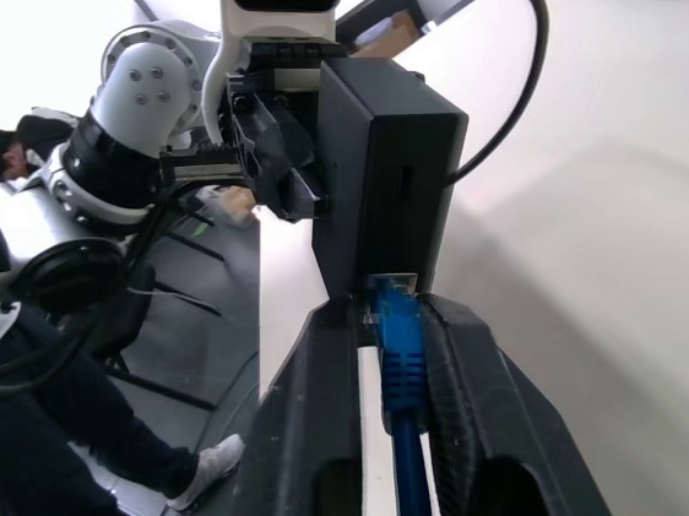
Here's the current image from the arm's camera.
**Question:** Which one is closer up, the surface at column 335, row 362 or the surface at column 281, row 174?
**Answer:** The surface at column 335, row 362.

**Question:** In this picture, how far from the camera is the surface at column 493, row 269 in centimeters?
**Answer:** About 26.8 cm.

**Question:** Verify: the surface at column 119, row 234 has smaller depth from the camera than the surface at column 142, row 81. Answer yes or no.
**Answer:** No.

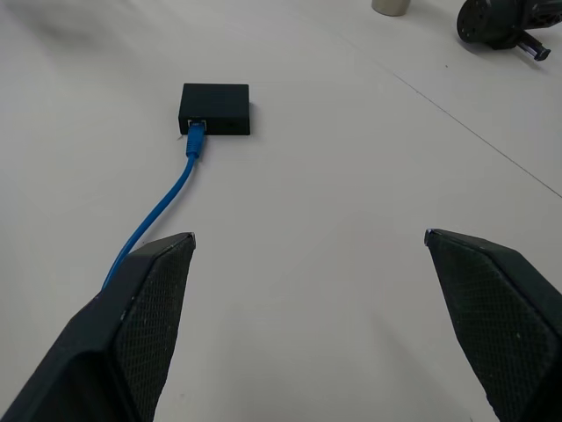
**Question:** Which one is closer up, the surface at column 496, row 344 or the surface at column 435, row 256?
**Answer:** The surface at column 496, row 344.

**Question:** In this picture, how far from the camera is the surface at column 417, row 16 in centimeters?
**Answer:** About 43.7 cm.

**Question:** Verify: the surface at column 500, row 36 has smaller depth from the camera than the surface at column 154, row 294. Answer yes or no.
**Answer:** No.

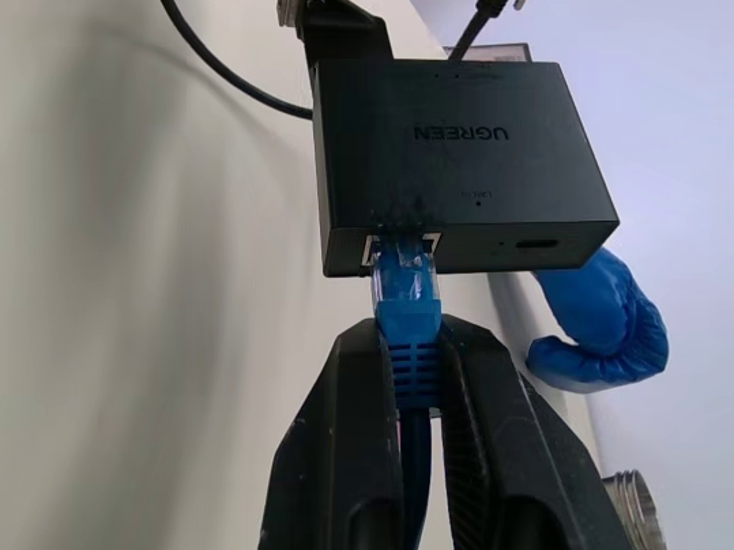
**Question:** Which one is closer up, the surface at column 352, row 29 or the surface at column 418, row 336?
**Answer:** The surface at column 418, row 336.

**Question:** In this picture, how far from the camera is the surface at column 392, row 147 in centimeters?
**Answer:** About 10.9 cm.

**Question:** Verify: the surface at column 405, row 63 has smaller depth from the camera than the surface at column 373, row 339. Answer yes or no.
**Answer:** No.

